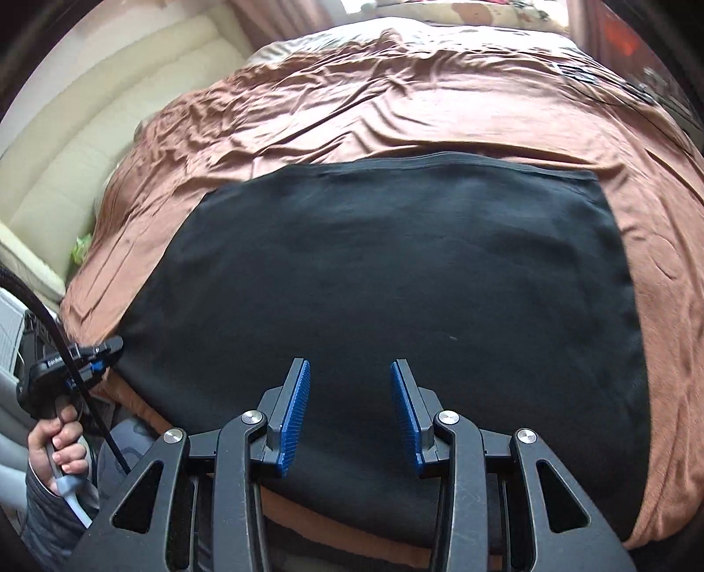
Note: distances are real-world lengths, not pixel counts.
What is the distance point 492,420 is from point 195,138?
0.86 meters

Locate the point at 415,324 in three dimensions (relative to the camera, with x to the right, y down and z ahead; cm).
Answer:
(5.0, 1.8, 19.9)

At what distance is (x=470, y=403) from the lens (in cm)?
15.5

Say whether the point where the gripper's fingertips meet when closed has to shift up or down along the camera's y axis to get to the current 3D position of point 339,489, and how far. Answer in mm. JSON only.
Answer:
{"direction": "down", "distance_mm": 85}

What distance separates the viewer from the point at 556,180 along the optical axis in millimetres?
218

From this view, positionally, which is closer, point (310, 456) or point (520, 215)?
point (310, 456)

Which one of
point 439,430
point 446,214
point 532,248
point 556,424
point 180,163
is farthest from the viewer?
point 180,163

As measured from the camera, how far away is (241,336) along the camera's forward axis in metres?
0.24

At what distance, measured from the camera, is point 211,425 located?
19.1 cm

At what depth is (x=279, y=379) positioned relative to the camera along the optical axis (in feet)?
0.68

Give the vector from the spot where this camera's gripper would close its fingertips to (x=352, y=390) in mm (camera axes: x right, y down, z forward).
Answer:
(2, 27, 58)

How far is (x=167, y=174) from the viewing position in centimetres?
55.5

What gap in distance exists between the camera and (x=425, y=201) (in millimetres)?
258

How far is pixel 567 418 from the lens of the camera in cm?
12.6

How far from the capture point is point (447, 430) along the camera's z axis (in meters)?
0.07

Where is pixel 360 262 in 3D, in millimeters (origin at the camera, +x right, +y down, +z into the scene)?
(11, -35, 245)

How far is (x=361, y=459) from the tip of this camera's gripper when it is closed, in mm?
70

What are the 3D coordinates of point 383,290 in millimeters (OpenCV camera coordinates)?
(29, -8, 223)

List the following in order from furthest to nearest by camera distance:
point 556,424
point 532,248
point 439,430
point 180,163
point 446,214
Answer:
point 180,163 → point 446,214 → point 532,248 → point 556,424 → point 439,430

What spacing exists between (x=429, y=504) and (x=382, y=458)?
0.04 meters

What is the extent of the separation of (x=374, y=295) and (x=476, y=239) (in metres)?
0.10

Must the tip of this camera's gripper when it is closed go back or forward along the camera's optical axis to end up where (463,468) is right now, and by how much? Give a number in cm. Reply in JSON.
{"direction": "back", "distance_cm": 7.6}

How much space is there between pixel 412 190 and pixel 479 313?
15.5 cm

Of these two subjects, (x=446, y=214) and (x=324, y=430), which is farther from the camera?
(x=446, y=214)

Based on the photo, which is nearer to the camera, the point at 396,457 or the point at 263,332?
the point at 396,457

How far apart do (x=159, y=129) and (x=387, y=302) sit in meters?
0.97

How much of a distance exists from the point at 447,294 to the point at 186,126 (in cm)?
86.3
